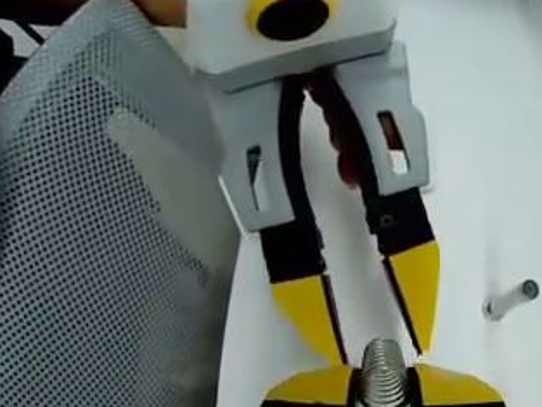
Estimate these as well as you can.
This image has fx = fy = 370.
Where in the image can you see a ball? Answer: no ball in view
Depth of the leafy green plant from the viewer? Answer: can't see any leafy green plant
